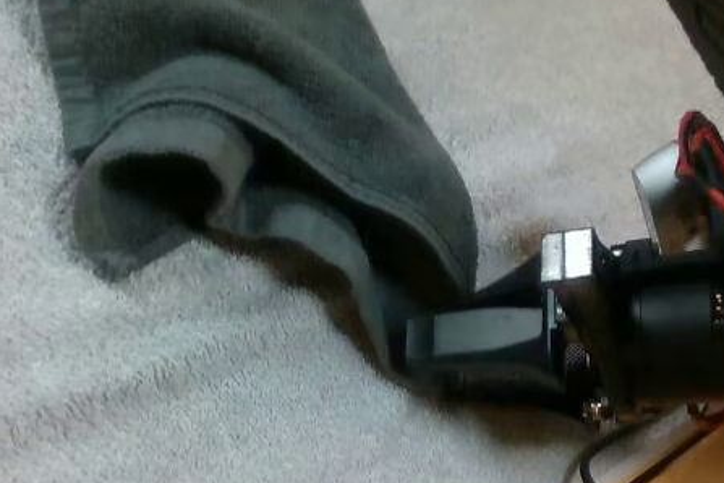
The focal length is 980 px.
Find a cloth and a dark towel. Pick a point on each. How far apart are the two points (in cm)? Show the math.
Cloth: pixel (170, 435), depth ≈ 38.4 cm
Dark towel: pixel (247, 111), depth ≈ 40.1 cm
Offset in the image plane ≈ 13.3 cm
Depth offset = 40.1 − 38.4 = 1.7 cm
Distance = √(offset in the image plane² + depth offset²) = √(13.3² + 1.7²) = 13.4 cm
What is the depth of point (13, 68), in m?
0.40
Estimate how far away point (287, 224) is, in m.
0.42
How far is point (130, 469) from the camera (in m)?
0.37
